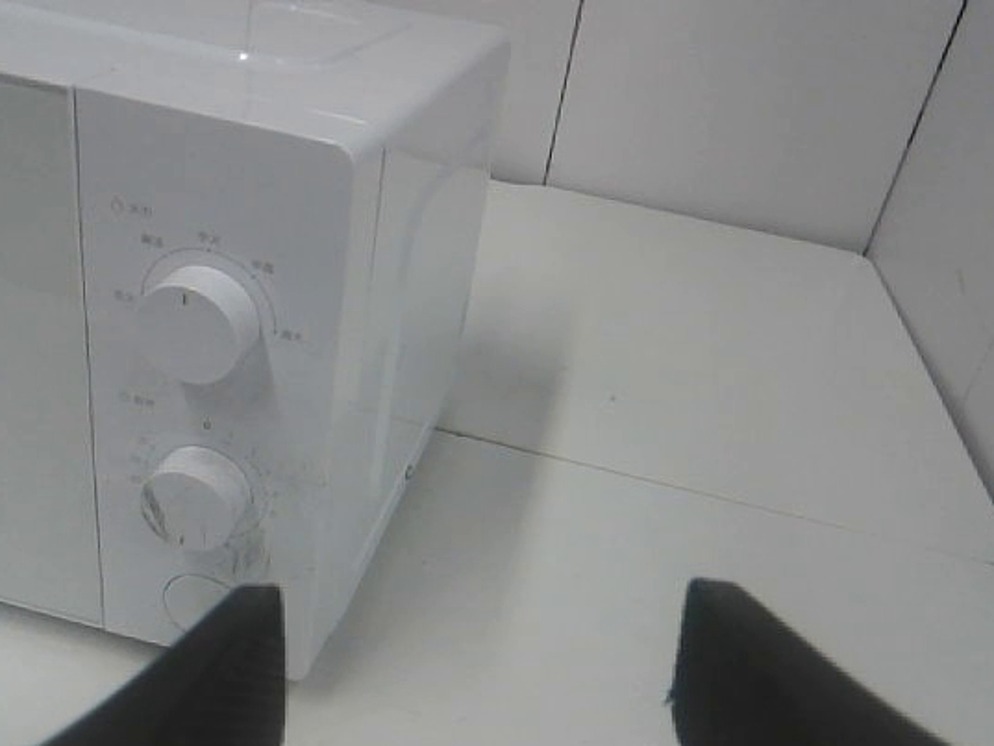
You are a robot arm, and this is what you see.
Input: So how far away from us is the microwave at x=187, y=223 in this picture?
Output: 11.9 inches
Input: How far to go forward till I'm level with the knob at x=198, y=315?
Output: 7.6 inches
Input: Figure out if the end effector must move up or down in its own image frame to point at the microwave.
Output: up
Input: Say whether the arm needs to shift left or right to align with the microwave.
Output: left
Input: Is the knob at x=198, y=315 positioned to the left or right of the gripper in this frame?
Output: left
